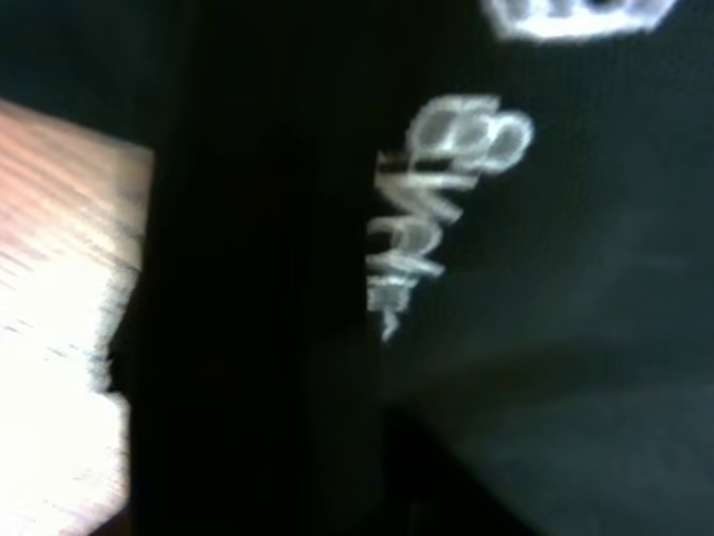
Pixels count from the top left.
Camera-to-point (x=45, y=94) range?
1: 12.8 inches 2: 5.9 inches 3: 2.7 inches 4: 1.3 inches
3
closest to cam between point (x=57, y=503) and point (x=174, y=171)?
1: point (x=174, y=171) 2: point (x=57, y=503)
1
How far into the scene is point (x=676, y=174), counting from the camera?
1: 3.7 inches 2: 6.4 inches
1
